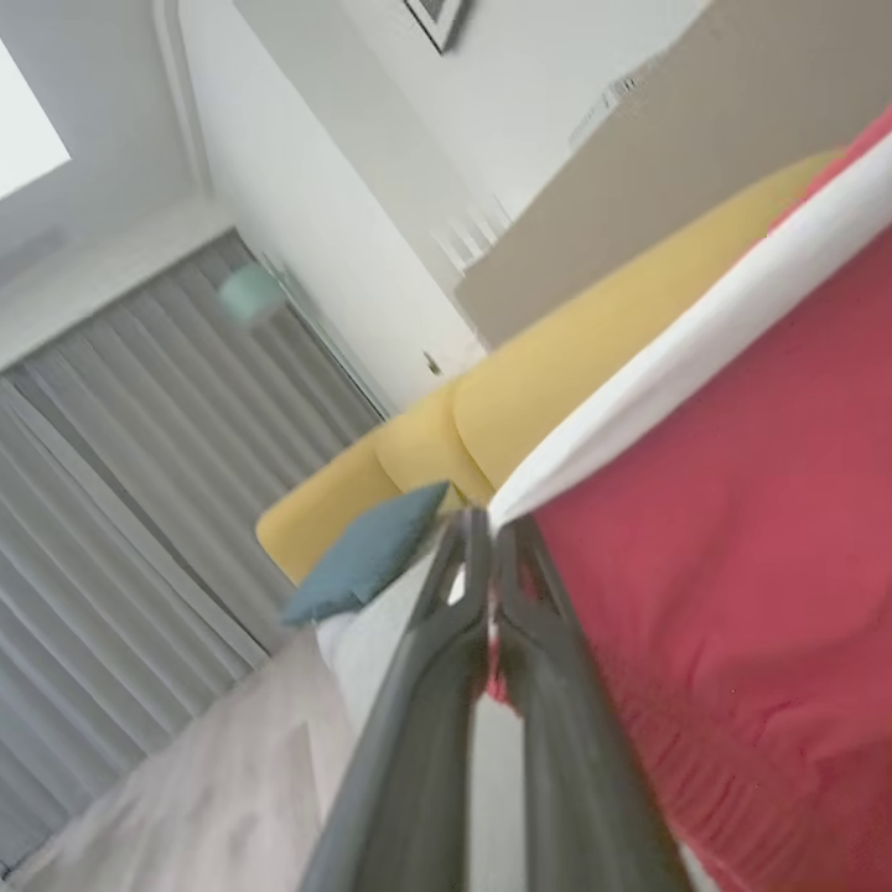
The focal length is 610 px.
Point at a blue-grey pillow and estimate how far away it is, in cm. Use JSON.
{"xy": [366, 559], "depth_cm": 165.2}
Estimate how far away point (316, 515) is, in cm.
273.3
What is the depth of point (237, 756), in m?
2.357
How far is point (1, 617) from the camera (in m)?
3.078
